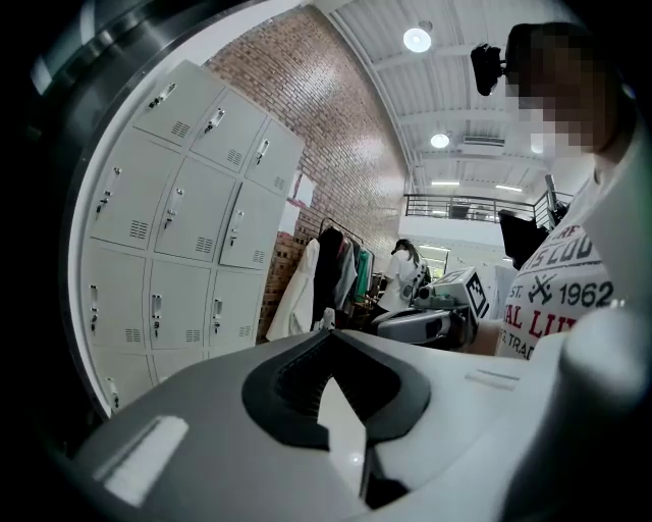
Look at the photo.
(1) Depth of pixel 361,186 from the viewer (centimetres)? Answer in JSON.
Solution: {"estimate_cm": 245.0}
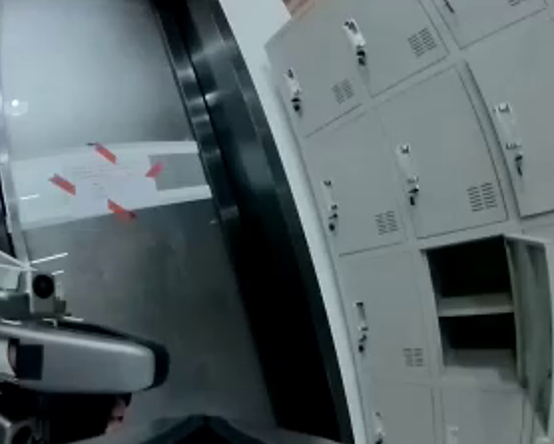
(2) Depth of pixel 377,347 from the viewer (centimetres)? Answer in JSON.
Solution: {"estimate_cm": 102.7}
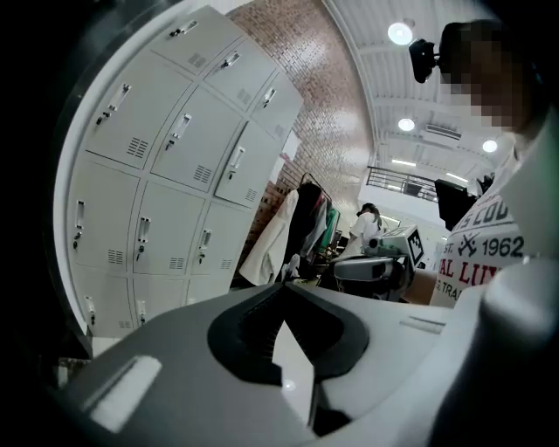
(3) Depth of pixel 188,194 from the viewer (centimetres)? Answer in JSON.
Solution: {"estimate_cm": 50.8}
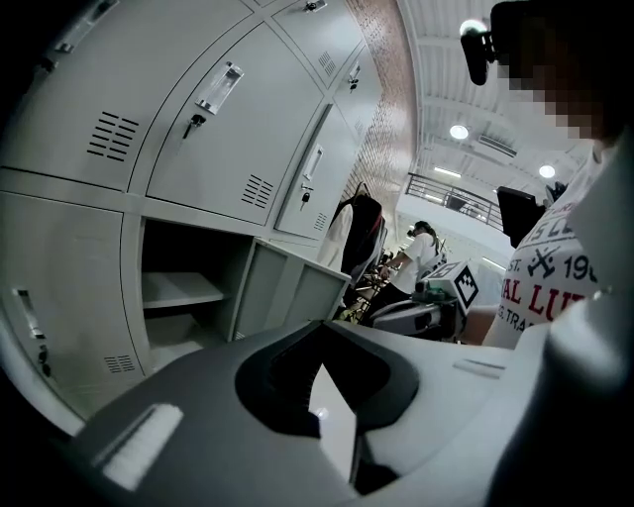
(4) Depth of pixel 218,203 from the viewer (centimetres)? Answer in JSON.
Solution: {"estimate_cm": 25.5}
